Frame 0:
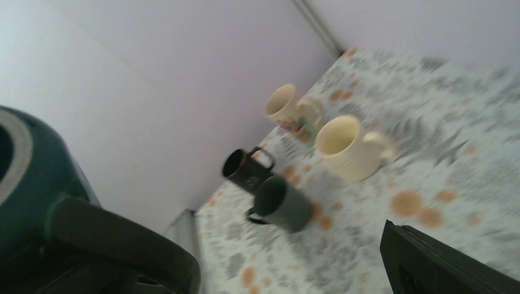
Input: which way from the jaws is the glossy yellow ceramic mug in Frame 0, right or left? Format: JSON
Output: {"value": "right"}
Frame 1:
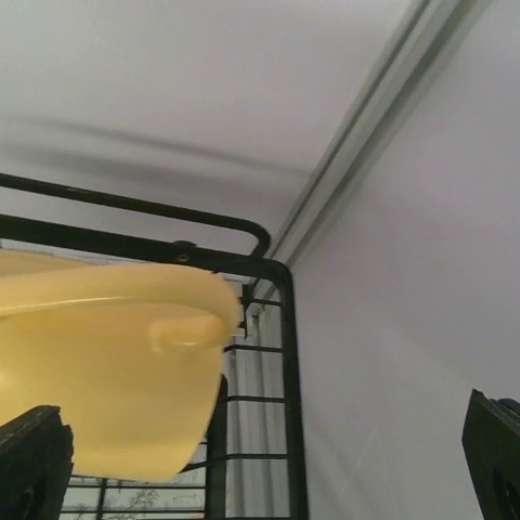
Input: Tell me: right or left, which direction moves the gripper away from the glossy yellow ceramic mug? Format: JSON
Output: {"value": "right"}
